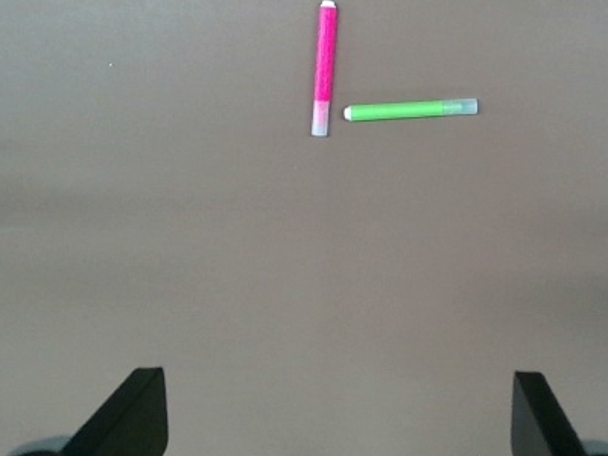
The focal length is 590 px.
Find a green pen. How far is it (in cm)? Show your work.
Position in the image: (433, 108)
Endpoints: (344, 113), (476, 106)
Apparent span = √((476 − 344)² + (113 − 106)²) = 132 px
Actual span ≈ 13.3 cm
Distance = focal length × actual span ÷ apparent span = 590 × 13.3 ÷ 132 = 59.4 cm
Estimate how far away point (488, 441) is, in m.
0.66
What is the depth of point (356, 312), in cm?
63.7
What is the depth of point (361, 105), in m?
0.60
